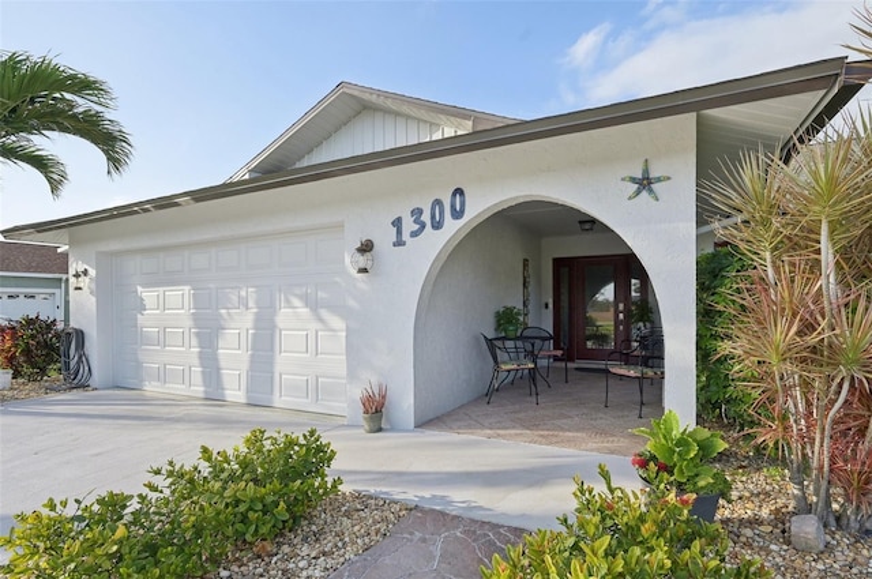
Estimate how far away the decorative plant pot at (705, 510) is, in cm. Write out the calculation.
Endpoints: (714, 494), (705, 521)
Actual span ≈ 15.5 cm
Span in the image = √((714 - 705)² + (521 - 494)²) = 28 px
Focal length ≈ 460 px
Distance = focal length × actual span / span in the image = 460 × 15.5 / 28 = 254.6 cm
